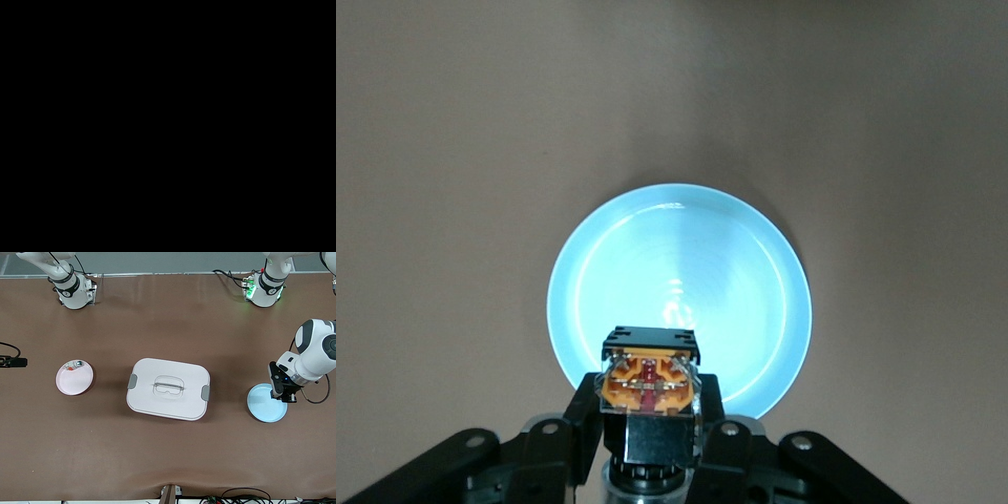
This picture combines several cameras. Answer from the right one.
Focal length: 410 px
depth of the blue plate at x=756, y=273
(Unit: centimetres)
Maybe 28.7 cm.
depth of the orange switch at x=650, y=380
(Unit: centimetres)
Maybe 14.3 cm.
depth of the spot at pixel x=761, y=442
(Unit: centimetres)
Maybe 11.8 cm.
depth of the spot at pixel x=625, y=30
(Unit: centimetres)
Maybe 28.1 cm.
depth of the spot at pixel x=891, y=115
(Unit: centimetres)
Maybe 27.2 cm.
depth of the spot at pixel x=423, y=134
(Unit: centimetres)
Maybe 30.4 cm.
